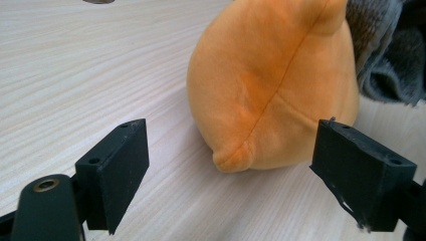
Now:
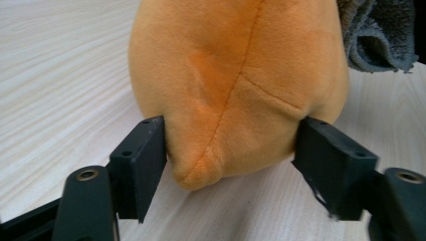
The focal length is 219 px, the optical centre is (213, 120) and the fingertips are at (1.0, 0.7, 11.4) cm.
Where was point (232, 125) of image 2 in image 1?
[264, 128]
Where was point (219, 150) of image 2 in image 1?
[253, 144]
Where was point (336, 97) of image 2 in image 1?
[344, 118]
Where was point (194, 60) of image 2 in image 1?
[244, 78]
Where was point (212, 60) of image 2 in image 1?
[257, 80]
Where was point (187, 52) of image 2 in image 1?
[239, 72]
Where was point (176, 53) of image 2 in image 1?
[231, 71]
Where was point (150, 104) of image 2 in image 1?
[202, 105]
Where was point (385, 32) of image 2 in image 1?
[396, 71]
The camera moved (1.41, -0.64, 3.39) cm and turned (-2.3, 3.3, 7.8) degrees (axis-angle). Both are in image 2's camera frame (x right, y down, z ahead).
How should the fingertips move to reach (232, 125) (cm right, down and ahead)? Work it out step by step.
In image 1: (264, 128)
Lens distortion: small
With the camera's turn undone = (264, 128) rotated by (2.3, -3.3, -7.8) degrees = (251, 113)
Shift in x = 251 - 232 = 19 px
Pixels from centre = 251 - 213 = 38 px
Depth = (focal length * move right - pixels from centre * move ahead) / shift = (219 * 1.41 - 38 * 3.39) / 19 = (308.79 - 128.82) / 19 = 179.97 / 19 = 9.5 cm
Right of the camera = (x - centre x) * depth / focal length = (232 - 213) * 9.5 / 219 = 0.8 cm
Down from the camera = (y - centre y) * depth / focal length = (125 - 120) * 9.5 / 219 = 0.2 cm
From the fingertips = (right, down, depth) - fingertips = (0.8, 0.2, 9.5) - (1.0, 0.7, 11.4) = (-0.2, -0.5, -1.9) cm
Would the fingertips close on that exact spot? maybe
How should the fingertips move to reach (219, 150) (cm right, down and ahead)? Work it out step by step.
In image 1: (253, 144)
Lens distortion: small
With the camera's turn undone = (253, 144) rotated by (2.3, -3.3, -7.8) degrees = (242, 130)
Shift in x = 242 - 219 = 23 px
Pixels from centre = 242 - 213 = 29 px
Depth = (focal length * move right - pixels from centre * move ahead) / shift = (219 * 1.41 - 29 * 3.39) / 23 = (308.79 - 98.31) / 23 = 210.48 / 23 = 9.2 cm
Right of the camera = (x - centre x) * depth / focal length = (219 - 213) * 9.2 / 219 = 0.3 cm
Down from the camera = (y - centre y) * depth / focal length = (150 - 120) * 9.2 / 219 = 1.3 cm
From the fingertips = (right, down, depth) - fingertips = (0.3, 1.3, 9.2) - (1.0, 0.7, 11.4) = (-0.7, 0.6, -2.2) cm
Would the fingertips close on that exact spot? yes
